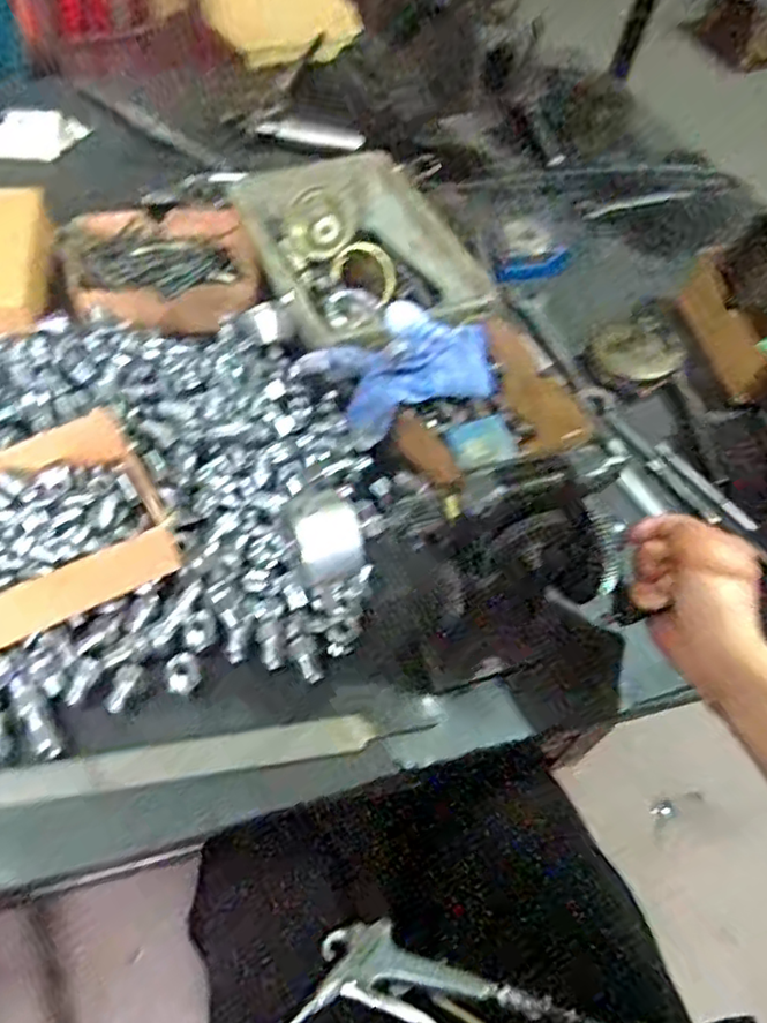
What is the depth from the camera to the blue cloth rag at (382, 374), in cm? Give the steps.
Edges: (293, 365), (496, 392)
True span parallel to the image plane ~ 17.0 cm
Span in the image = sqrt((496 - 293)**2 + (392 - 365)**2) = 205 px
Focal length ~ 730 px
Depth = focal length * true span / span in the image = 730 * 17.0 / 205 = 60.5 cm
